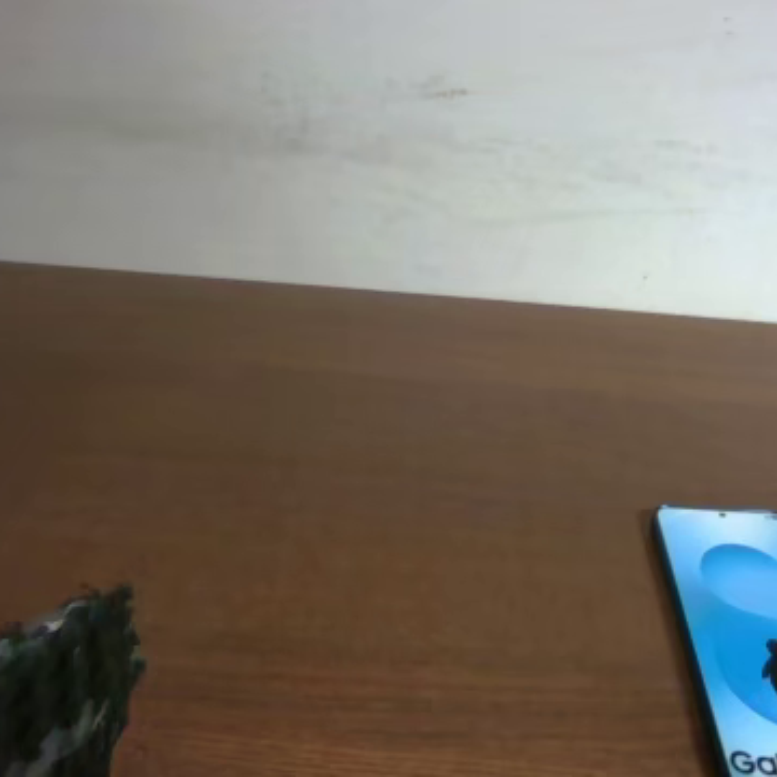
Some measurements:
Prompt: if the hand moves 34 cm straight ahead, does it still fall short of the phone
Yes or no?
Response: no

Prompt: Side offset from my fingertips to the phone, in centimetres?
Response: right: 13.4

